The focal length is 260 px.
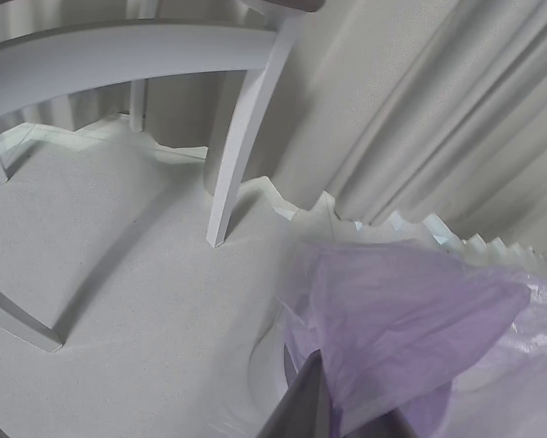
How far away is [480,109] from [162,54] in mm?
515

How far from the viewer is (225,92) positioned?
1.330ft

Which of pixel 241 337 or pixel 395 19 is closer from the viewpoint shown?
pixel 395 19

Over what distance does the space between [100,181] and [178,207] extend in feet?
0.610

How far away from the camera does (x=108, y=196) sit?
1.660 ft

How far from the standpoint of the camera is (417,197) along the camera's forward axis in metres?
0.682

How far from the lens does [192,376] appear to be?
369 millimetres

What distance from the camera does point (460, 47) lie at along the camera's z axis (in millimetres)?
306

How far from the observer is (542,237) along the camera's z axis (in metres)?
0.856

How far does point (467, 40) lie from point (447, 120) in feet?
0.503

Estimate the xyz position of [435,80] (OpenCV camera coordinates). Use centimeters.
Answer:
(27.1, -24.8, 36.0)

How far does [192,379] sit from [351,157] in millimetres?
544

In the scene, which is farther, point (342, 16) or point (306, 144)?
point (306, 144)

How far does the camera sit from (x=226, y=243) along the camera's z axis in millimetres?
531

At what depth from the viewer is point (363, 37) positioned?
349 millimetres

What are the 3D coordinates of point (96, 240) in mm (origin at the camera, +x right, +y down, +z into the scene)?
(-330, 39, 447)

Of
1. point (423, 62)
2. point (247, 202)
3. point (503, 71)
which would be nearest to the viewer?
point (503, 71)

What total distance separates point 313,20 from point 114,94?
49.2cm

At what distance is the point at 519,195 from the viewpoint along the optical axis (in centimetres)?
61.4

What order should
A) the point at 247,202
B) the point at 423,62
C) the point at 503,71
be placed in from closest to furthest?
the point at 503,71 < the point at 423,62 < the point at 247,202

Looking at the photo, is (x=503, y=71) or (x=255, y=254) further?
(x=255, y=254)

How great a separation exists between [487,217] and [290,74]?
800 millimetres

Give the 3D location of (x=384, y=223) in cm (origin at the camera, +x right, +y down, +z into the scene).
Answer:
(32.9, 1.5, 72.8)
